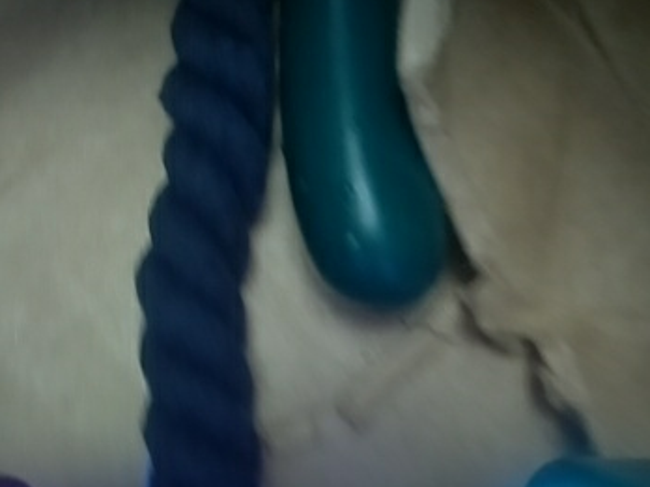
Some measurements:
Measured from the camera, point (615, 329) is 10.9 cm away.
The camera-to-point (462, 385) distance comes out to 10.5 cm.
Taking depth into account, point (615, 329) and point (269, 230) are 6.2 cm apart.
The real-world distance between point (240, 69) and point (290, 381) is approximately 5.0 cm.
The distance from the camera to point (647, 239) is 11.5 cm.
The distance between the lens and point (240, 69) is 9.7 cm.
